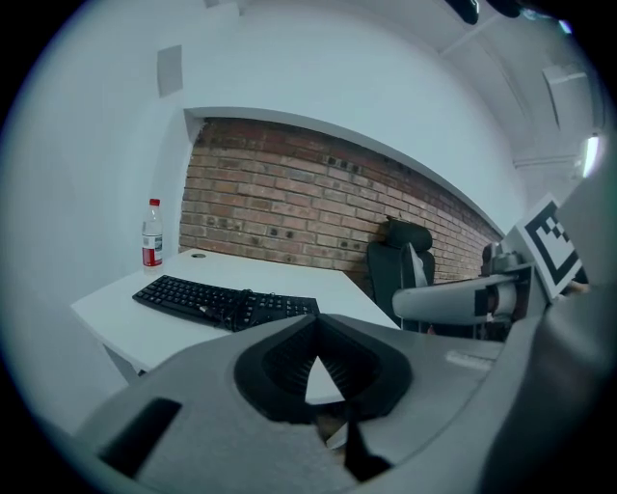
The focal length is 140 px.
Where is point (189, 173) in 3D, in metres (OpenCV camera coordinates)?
(-0.620, -0.370, 0.567)

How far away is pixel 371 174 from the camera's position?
2.384 feet

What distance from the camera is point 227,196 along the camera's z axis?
0.625 meters

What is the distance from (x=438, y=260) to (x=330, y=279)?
95.4 cm

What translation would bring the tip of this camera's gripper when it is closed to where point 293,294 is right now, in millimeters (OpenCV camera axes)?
(-63, 99, 328)

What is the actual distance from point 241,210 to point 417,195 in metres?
1.055

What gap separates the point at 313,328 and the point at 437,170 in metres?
1.028

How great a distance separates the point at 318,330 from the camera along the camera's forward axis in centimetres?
9.8

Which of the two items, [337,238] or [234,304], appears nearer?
[234,304]

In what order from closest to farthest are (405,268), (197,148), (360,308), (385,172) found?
1. (405,268)
2. (360,308)
3. (197,148)
4. (385,172)

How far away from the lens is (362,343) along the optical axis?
0.064m

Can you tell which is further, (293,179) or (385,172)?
(385,172)

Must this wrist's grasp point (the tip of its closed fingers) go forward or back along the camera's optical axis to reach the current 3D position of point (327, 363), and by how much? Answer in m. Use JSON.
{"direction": "back", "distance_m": 0.019}

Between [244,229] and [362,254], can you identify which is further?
[362,254]

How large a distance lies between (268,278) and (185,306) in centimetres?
30.2

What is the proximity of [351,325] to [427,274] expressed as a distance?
2.912 feet

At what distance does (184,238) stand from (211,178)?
1.121 ft

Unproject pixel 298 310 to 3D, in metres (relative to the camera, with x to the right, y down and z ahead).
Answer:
(-0.030, 0.150, 0.321)

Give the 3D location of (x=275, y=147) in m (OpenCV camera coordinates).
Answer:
(-0.177, -0.484, 0.623)

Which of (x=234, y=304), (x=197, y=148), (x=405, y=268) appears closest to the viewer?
(x=405, y=268)

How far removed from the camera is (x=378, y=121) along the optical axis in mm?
527

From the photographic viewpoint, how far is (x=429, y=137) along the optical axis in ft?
1.898

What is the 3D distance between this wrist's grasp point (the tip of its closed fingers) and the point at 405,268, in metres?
0.091

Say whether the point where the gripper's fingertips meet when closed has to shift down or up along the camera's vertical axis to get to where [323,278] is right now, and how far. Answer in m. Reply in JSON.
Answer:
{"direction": "down", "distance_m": 0.089}

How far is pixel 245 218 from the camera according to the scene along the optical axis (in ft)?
2.158

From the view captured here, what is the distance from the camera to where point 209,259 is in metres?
0.557

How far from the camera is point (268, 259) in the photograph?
0.707 meters
